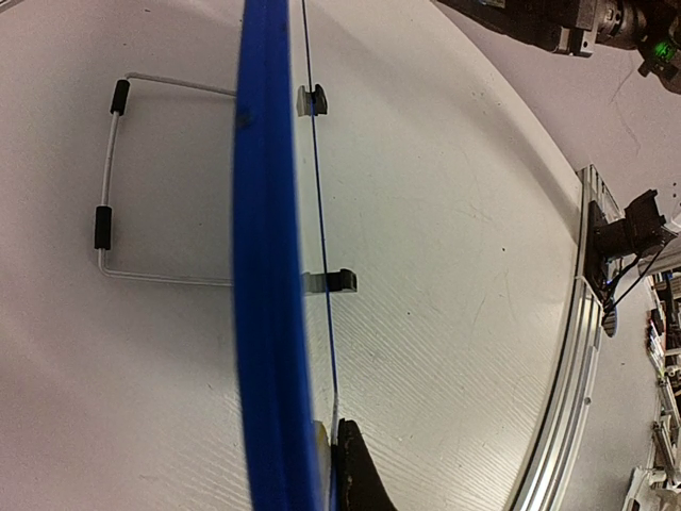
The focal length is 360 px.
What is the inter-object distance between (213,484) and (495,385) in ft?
0.893

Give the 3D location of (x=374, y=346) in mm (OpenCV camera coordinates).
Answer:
(32, 74, 266)

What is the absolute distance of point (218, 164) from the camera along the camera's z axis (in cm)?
24.8

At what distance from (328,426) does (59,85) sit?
12.58 inches

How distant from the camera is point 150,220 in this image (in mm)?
214

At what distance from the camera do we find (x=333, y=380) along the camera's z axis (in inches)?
9.57

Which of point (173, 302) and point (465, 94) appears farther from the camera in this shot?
point (465, 94)

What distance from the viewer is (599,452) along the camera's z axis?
0.386 m

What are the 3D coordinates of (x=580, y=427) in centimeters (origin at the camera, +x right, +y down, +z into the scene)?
(32.7, 23.4, 35.8)

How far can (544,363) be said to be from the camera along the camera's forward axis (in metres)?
0.370

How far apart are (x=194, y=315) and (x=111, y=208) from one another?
0.283 ft

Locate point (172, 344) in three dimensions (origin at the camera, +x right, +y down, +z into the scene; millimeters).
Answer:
(-96, 58, 200)

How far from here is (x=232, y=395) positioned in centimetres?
20.8

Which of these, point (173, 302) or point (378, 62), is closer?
point (173, 302)

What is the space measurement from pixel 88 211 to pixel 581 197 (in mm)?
743

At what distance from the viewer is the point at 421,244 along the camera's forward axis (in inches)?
12.64

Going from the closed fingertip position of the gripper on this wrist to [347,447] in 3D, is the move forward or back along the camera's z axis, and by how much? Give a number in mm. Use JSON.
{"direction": "back", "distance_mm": 18}

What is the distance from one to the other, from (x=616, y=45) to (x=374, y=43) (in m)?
0.277

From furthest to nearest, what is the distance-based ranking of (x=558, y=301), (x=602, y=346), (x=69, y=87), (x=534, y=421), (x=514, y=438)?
(x=602, y=346)
(x=558, y=301)
(x=534, y=421)
(x=514, y=438)
(x=69, y=87)

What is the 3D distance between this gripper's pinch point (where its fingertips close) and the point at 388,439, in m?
0.186

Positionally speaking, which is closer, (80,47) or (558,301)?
(80,47)

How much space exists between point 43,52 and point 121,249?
188 mm

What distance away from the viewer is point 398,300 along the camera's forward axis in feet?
0.951

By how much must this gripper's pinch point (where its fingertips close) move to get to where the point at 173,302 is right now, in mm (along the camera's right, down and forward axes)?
(-97, -19, 114)

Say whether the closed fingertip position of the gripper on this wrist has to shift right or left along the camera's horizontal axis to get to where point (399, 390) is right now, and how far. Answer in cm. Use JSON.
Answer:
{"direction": "right", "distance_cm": 5.3}

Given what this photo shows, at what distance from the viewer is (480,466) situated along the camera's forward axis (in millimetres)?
281

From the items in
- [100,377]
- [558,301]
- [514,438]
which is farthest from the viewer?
[558,301]
